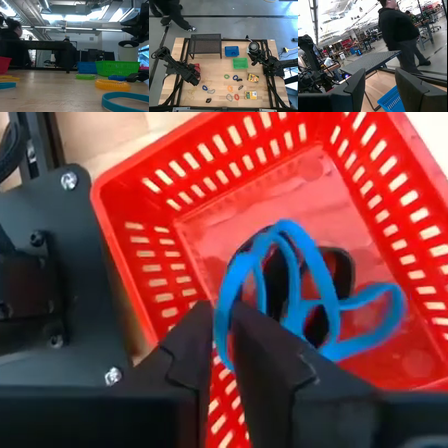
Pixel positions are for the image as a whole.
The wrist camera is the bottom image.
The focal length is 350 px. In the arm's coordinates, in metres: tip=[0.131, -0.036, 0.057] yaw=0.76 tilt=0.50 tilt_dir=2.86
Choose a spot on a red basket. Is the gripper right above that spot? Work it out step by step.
Red basket: at (401, 199)
Spot straight below the gripper: (245, 303)
Error right in the image ≈ 0.063 m
Error up in the image ≈ 0.041 m
Image right, in the arm's axes = (cos(yaw), sin(yaw)) = (cos(0.76), sin(0.76)) = (0.725, 0.689)
Image up, in the arm's axes = (-sin(yaw), cos(yaw)) = (-0.689, 0.725)
Move = error right * image right + error up * image up = 0.063 * (0.725, 0.689) + 0.041 * (-0.689, 0.725) = (0.017, 0.073) m
Goal = tip + move = (0.131, -0.036) + (0.017, 0.073) = (0.148, 0.037) m
Length of the move = sqrt(0.017^2 + 0.073^2) = 0.075 m
Lined up (within 0.02 m)? 0.075 >= 0.02, so no
